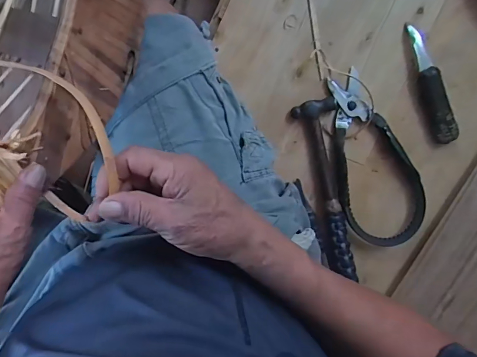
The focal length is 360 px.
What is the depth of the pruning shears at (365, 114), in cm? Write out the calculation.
Edge pixels: (331, 78), (393, 246)
Physical span across the line of sight: about 22.1 cm
Apparent span = sqrt((393 - 331)^2 + (246 - 78)^2) = 179 px
Depth = focal length * physical span / apparent span = 360 * 22.1 / 179 = 44.4 cm
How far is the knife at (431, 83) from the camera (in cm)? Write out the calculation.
Edge pixels: (409, 24), (448, 143)
Physical span across the line of sight: about 14.9 cm
Apparent span = sqrt((448 - 409)^2 + (143 - 24)^2) = 125 px
Depth = focal length * physical span / apparent span = 360 * 14.9 / 125 = 42.9 cm
